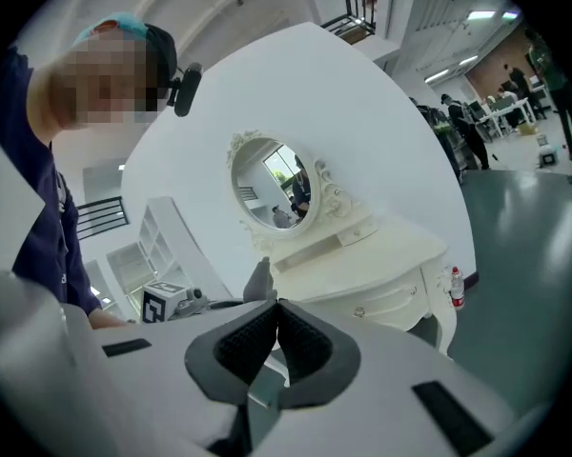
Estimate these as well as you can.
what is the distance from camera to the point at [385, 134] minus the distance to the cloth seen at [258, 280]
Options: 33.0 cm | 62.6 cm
33.0 cm
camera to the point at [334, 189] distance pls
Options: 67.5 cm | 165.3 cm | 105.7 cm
67.5 cm
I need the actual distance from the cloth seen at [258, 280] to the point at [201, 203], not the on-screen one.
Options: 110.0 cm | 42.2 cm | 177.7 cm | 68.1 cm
110.0 cm
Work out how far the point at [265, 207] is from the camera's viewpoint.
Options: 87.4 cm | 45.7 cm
87.4 cm
